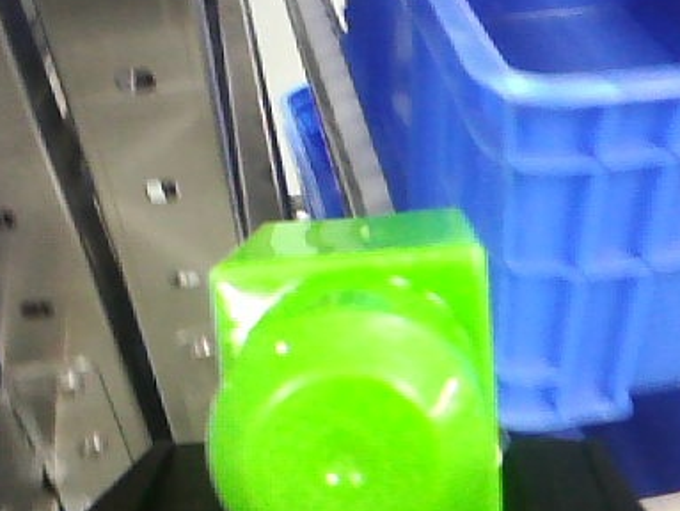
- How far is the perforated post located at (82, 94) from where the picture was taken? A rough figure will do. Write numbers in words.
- thirty centimetres
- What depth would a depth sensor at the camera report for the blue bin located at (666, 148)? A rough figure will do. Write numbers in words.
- thirty centimetres
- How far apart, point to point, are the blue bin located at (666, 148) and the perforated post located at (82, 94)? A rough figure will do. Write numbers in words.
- twenty centimetres
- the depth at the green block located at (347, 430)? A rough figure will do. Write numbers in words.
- eight centimetres
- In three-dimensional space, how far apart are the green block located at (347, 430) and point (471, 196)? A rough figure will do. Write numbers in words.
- twenty-eight centimetres
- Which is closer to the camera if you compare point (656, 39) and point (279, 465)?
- point (279, 465)
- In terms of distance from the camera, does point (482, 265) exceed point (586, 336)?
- no
